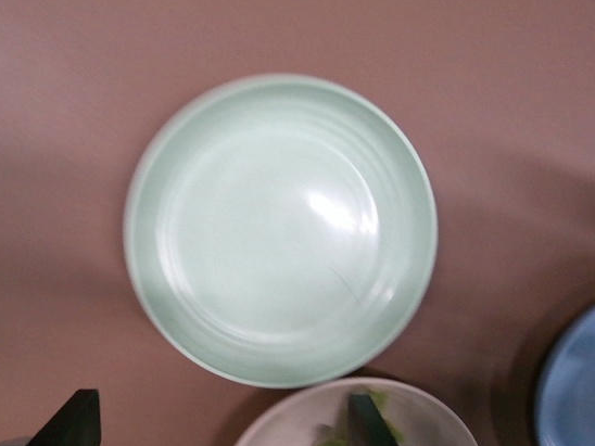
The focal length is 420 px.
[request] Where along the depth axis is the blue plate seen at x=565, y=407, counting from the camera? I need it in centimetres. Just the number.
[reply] 31.9
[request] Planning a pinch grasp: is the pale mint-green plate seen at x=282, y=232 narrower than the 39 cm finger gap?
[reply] yep
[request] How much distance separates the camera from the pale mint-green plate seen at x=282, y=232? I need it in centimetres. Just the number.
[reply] 28.6
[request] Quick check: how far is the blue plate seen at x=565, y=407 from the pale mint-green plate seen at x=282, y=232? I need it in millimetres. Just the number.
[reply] 257
